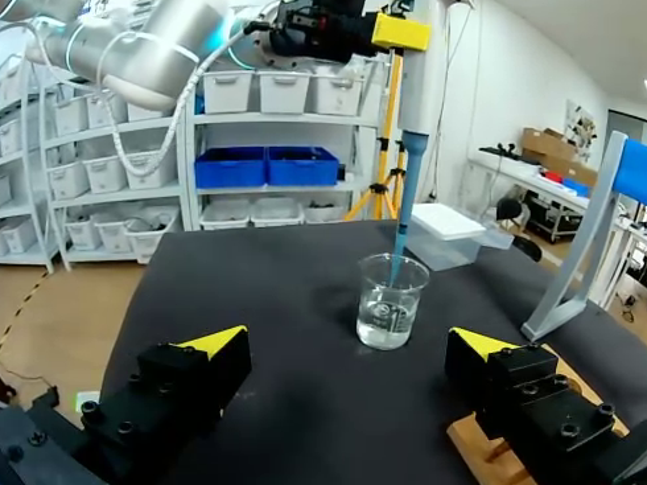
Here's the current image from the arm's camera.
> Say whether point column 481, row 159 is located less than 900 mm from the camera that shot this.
no
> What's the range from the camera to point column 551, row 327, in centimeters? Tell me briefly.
The depth of point column 551, row 327 is 26.3 cm.
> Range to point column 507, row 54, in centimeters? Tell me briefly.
Seen from the camera, point column 507, row 54 lies at a depth of 200.6 cm.
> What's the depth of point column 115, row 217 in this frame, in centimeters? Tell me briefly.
The camera sees point column 115, row 217 at a depth of 160.9 cm.
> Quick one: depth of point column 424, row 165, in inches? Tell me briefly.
The distance between the lens and point column 424, row 165 is 92.9 in.
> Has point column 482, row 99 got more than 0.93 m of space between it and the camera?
yes
